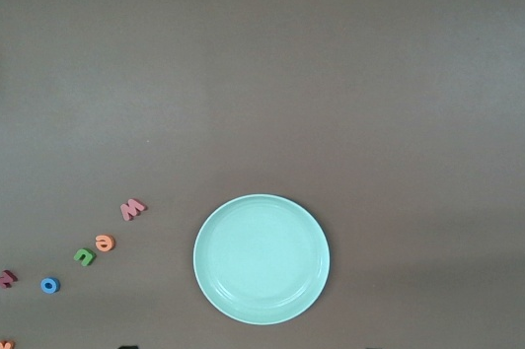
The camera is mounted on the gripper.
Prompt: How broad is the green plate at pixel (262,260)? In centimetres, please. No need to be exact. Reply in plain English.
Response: Probably around 20 centimetres.

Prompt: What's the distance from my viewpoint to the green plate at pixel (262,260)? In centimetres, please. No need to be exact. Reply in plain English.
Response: The depth is 58 centimetres.

